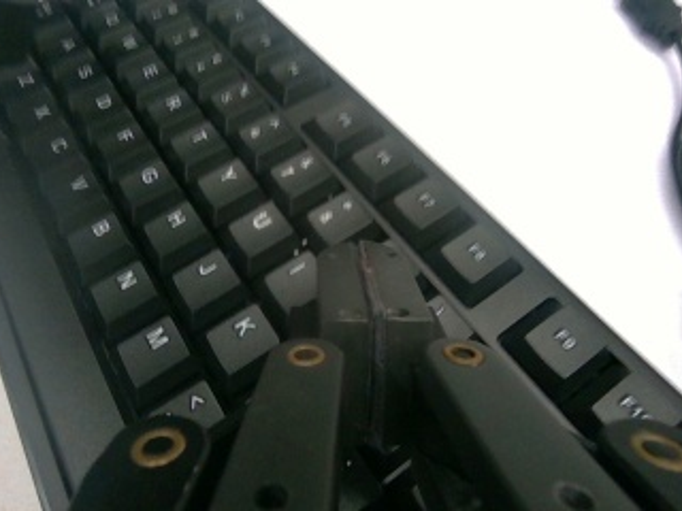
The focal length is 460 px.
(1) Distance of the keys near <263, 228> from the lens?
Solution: 4.8 inches
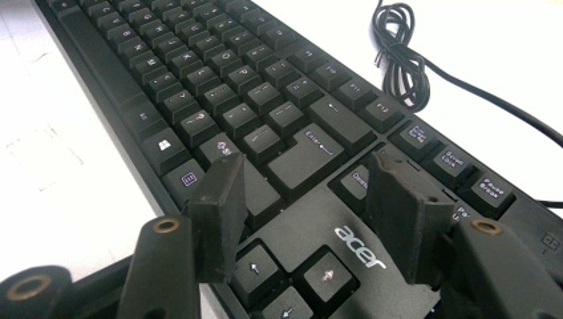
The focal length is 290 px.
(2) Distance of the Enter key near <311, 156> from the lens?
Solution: 5.2 inches
